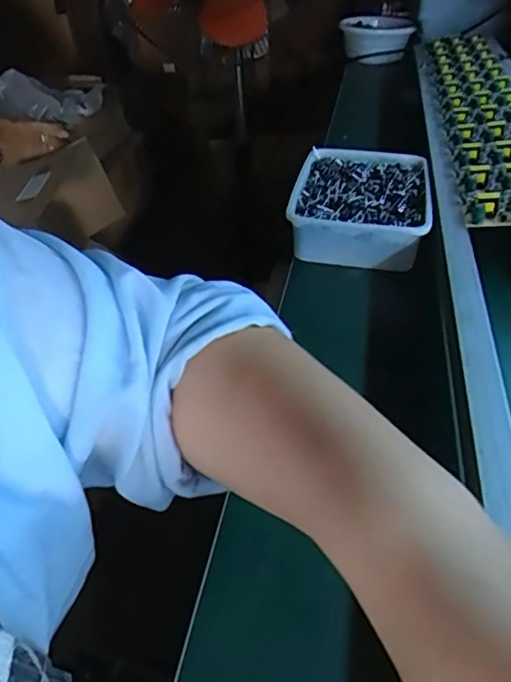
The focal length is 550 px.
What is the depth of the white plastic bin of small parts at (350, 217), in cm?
61.3
